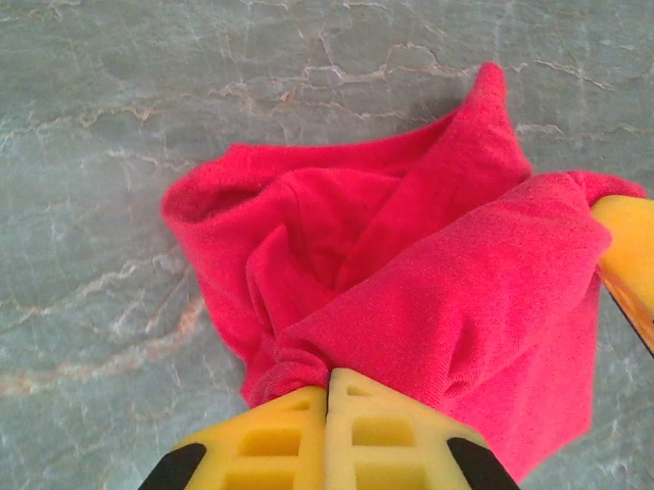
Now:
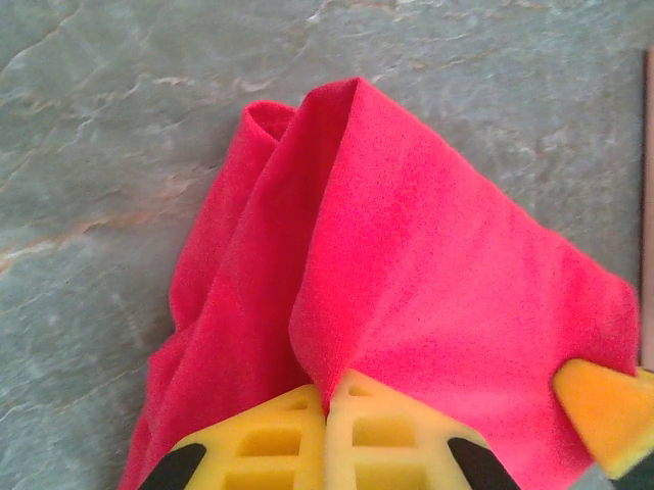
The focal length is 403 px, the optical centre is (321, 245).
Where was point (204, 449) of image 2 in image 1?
on the gripper
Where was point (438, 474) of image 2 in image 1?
on the gripper
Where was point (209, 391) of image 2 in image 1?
hidden
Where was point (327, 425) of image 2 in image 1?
on the gripper
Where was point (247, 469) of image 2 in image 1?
on the gripper
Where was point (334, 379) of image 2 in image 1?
moved
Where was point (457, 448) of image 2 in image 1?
on the gripper
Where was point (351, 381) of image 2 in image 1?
moved
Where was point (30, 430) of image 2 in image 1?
[219, 402]
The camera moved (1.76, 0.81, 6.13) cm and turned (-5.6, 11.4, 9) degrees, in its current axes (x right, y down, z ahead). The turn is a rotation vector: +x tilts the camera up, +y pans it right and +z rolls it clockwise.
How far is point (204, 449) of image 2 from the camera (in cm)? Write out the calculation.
Match in image 1: it moves with the camera, so can't triangulate
Depth by eye ≈ 6.2 cm
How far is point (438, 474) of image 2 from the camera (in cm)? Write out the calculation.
Match in image 1: it moves with the camera, so can't triangulate
Depth by eye ≈ 5.7 cm
